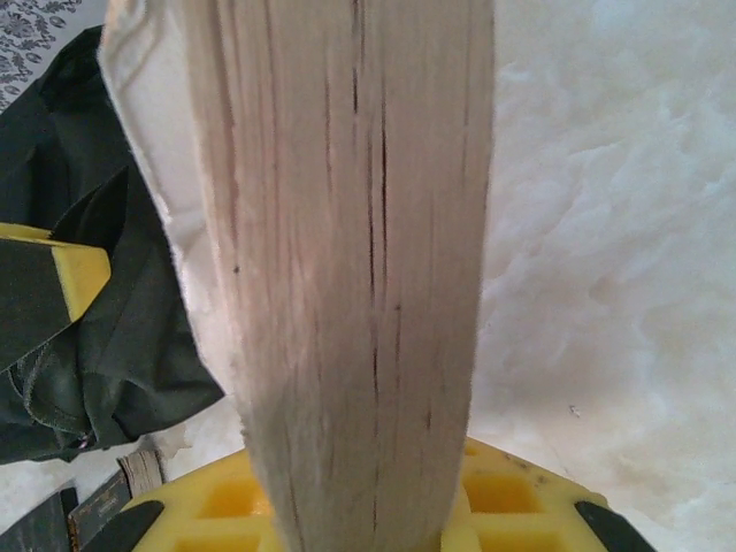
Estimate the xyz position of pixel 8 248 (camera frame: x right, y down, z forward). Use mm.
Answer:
(-143, -13, 178)

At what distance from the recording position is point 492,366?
23.3 cm

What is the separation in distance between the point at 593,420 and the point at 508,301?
0.220 ft

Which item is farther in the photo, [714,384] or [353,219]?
[714,384]

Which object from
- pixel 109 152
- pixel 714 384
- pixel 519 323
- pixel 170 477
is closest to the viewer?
pixel 714 384

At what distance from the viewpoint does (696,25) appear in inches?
7.89

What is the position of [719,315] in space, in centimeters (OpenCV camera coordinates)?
(14.5, 1.4, 18.4)

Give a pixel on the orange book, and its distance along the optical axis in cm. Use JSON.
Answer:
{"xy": [345, 253], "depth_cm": 5.2}

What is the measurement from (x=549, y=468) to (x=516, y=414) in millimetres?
28

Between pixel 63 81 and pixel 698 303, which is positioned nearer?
pixel 698 303

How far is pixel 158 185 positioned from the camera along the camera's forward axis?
0.064 meters

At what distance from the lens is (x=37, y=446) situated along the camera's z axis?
303 millimetres

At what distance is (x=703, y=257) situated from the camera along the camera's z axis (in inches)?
7.45

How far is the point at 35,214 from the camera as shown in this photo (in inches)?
12.88

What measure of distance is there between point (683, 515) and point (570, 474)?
0.142 ft

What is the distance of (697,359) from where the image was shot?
0.187 m

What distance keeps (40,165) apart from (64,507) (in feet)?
1.059

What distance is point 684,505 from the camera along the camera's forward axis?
0.601 ft
